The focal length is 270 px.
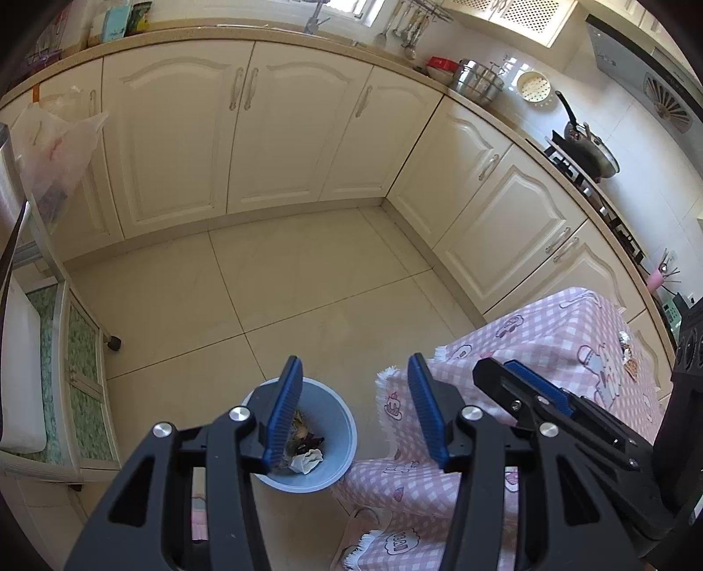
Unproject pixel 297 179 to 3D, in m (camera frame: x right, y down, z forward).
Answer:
(-0.230, -0.466, 1.022)

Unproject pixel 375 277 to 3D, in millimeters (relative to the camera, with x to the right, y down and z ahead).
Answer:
(92, -69, 1177)

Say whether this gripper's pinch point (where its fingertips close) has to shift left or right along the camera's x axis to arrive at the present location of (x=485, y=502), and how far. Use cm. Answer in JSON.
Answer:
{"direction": "right", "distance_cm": 3.0}

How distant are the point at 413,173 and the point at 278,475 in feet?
4.492

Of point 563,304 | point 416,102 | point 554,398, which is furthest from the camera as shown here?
point 416,102

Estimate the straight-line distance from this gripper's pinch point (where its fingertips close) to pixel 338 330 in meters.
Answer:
0.841

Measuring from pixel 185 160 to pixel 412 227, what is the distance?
111.0cm

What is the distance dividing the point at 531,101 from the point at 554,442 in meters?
1.763

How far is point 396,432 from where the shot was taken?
0.469 metres

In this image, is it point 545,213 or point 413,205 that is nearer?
point 545,213

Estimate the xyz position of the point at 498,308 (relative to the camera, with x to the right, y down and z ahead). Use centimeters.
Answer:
(65.1, 6.7, 108.9)

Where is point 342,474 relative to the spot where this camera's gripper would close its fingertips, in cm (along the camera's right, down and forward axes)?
(-2.3, 32.8, 32.2)

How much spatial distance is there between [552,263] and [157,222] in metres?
1.494

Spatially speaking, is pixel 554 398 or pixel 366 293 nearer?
pixel 554 398

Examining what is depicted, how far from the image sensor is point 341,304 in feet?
3.392

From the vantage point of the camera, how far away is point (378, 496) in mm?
355

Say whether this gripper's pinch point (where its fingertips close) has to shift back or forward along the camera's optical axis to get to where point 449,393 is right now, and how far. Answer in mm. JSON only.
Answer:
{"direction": "back", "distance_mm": 39}

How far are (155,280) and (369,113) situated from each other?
1021 mm

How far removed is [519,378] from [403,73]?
1.104 m

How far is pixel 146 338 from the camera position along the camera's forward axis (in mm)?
668

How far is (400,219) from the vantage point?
1420 millimetres

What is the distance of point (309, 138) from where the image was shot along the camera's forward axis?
0.873 metres

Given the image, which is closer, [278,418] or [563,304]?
[278,418]

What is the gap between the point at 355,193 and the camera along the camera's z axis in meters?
1.299

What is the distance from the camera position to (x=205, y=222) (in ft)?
3.051

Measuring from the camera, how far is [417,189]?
1.268m

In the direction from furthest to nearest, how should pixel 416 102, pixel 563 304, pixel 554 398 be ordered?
pixel 416 102, pixel 563 304, pixel 554 398
